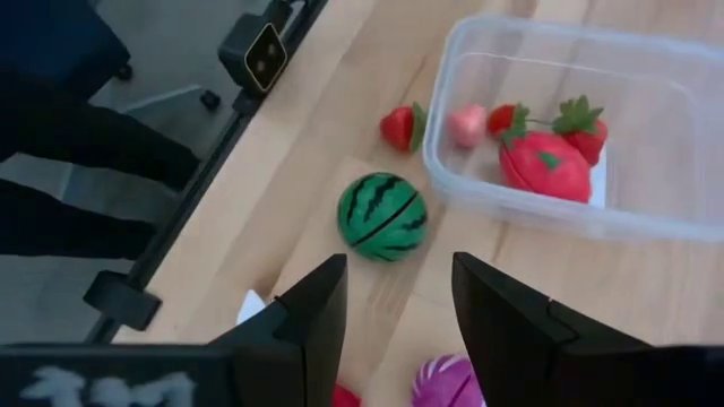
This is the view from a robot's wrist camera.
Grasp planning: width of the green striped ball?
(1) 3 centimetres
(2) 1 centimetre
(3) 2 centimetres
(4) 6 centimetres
4
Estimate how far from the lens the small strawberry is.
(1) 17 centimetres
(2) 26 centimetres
2
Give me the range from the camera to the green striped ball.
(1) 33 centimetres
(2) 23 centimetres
2
